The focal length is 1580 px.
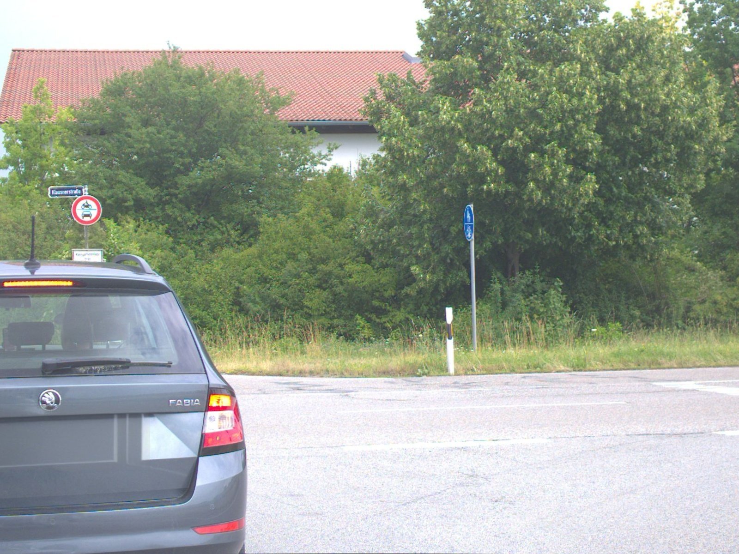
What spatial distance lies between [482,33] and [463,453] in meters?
22.7

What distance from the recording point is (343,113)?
1927 inches

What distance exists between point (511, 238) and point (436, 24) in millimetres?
5614

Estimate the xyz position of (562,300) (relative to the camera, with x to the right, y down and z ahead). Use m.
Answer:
(3.92, 0.47, 32.18)

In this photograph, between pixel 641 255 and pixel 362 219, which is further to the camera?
pixel 362 219

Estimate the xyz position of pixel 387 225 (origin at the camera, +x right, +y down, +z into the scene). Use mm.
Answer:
(367, -1070, 32982)

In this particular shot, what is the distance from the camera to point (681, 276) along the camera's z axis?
1424 inches

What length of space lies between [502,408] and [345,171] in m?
23.4

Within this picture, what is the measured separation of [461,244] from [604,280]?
3.79 meters

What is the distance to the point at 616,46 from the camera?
32.5m

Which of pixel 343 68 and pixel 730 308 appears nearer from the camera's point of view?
pixel 730 308

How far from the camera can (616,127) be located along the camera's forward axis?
32.6m

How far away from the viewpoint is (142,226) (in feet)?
114

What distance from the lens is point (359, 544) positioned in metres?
8.28

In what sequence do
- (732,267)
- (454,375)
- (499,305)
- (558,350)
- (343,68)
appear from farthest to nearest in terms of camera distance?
(343,68)
(732,267)
(499,305)
(558,350)
(454,375)

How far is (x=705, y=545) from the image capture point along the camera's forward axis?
8088 millimetres

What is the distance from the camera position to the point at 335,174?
134 feet

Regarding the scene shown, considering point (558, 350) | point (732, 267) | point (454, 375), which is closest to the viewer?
point (454, 375)

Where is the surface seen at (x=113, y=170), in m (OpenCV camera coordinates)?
(-6.13, -2.53, 37.79)

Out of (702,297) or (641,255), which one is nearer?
(641,255)

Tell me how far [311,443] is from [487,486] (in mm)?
2862

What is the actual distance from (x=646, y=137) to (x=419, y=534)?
2597cm

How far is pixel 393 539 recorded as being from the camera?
8.43m
